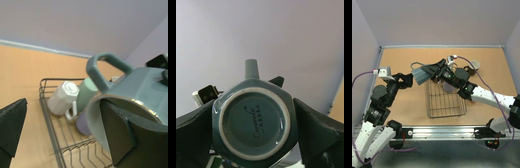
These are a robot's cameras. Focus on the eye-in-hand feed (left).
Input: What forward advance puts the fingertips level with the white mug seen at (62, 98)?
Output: It's 6.2 inches.
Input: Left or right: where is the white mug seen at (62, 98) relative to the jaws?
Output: Left, judging by the image.
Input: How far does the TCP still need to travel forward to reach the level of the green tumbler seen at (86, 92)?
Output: The green tumbler seen at (86, 92): 7.4 inches.
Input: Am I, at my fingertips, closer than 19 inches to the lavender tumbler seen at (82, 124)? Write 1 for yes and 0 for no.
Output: 1
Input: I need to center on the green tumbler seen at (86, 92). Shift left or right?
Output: That's right.
